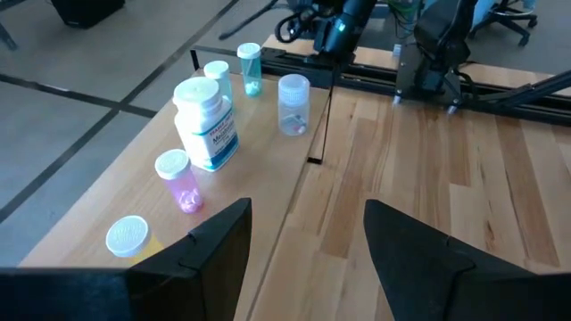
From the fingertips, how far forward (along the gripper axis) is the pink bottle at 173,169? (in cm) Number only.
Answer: 10.8
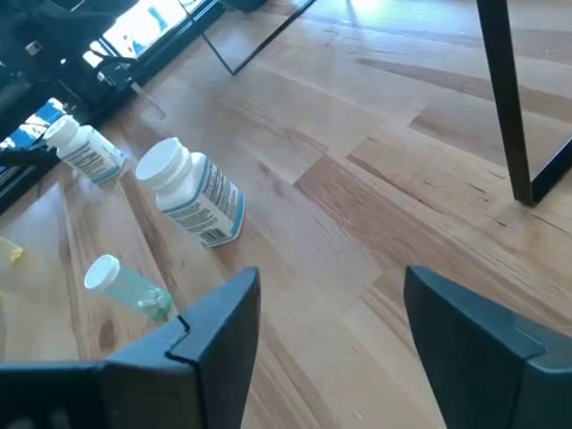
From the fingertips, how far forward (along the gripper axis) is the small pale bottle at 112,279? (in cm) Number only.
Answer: 13.7
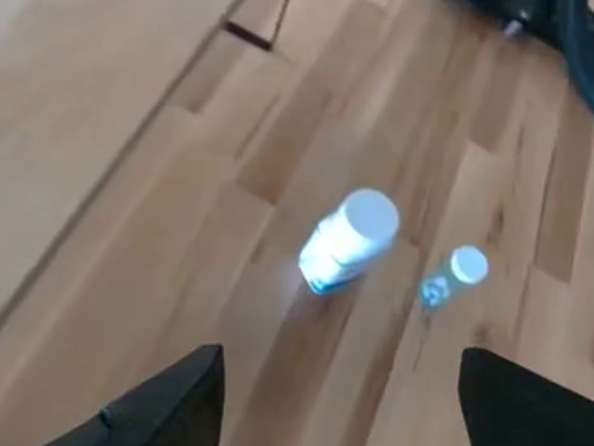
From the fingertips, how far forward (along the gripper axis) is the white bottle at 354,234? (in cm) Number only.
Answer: 23.7
